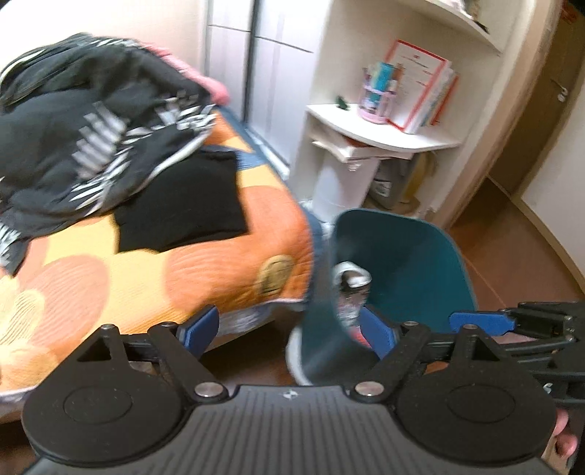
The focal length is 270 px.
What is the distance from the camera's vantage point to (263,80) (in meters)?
0.991

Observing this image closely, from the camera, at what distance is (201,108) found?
0.483 m

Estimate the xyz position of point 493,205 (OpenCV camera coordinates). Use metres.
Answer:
(1.330, -0.266, 1.463)

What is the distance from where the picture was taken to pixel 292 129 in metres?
0.868

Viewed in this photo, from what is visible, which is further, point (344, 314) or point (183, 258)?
point (344, 314)

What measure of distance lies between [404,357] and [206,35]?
1746 millimetres

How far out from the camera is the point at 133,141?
41.4 centimetres

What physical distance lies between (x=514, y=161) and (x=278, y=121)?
1785mm

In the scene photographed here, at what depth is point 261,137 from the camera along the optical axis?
118.5cm

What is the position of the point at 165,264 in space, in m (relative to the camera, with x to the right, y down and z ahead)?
(-0.186, 0.028, 0.374)

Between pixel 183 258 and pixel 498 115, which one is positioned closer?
pixel 183 258

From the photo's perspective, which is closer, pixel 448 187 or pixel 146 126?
pixel 146 126

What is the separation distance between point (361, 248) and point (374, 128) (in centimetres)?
42.9

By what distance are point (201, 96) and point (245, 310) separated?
421mm

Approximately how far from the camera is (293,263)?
45.0 centimetres

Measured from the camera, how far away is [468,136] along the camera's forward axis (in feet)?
2.708

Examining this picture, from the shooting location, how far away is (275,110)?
99.2 centimetres

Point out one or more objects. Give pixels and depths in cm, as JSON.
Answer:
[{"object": "orange flowered quilt", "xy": [219, 270], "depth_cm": 38.7}, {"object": "white corner shelf", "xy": [384, 141], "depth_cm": 67.4}, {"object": "teal bin", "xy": [410, 256], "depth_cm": 48.4}, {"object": "pink pen holder", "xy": [377, 102], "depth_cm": 68.4}]
